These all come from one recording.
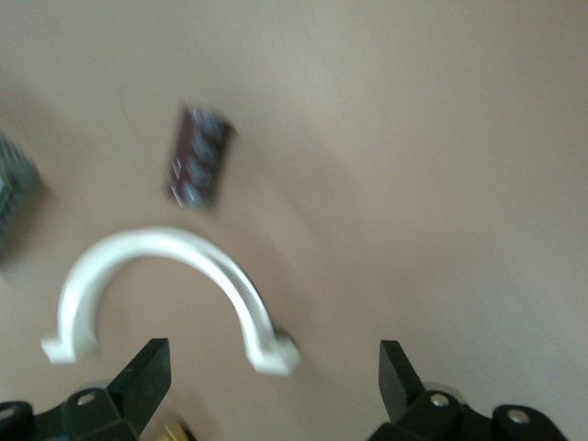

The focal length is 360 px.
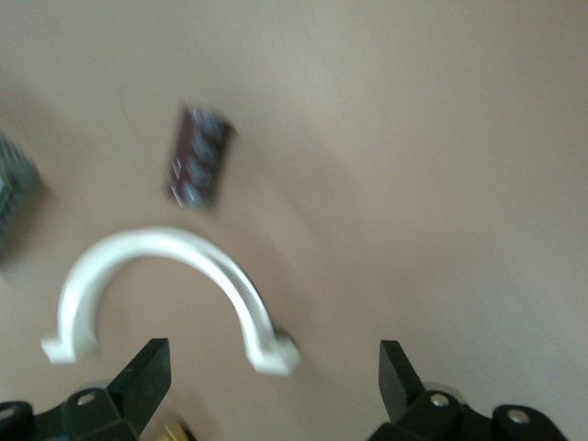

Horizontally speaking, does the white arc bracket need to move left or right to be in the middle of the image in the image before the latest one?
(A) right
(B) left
A
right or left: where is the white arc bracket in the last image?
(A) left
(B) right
A
